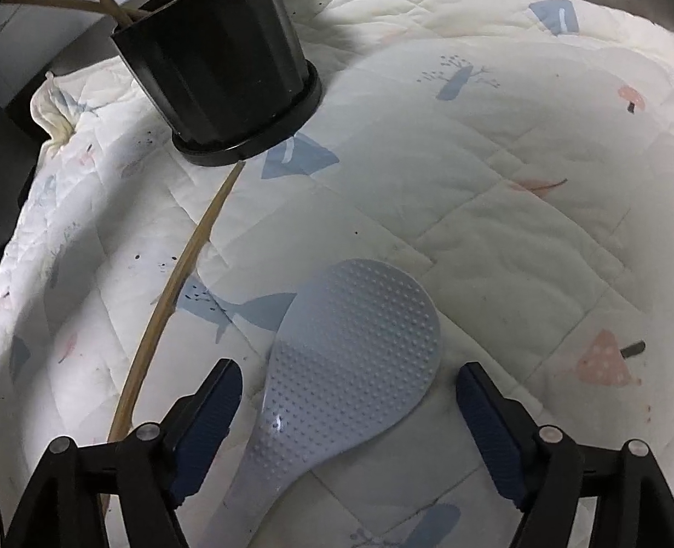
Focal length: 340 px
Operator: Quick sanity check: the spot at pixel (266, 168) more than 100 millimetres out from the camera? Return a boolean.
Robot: True
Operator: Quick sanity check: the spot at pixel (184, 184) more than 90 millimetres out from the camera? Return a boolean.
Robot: True
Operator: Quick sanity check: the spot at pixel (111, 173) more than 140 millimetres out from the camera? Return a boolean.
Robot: True
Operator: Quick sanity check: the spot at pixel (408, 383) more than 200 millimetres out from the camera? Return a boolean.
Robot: False
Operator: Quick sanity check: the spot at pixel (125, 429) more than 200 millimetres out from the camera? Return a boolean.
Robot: False
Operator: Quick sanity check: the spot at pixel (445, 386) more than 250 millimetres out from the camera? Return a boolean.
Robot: False
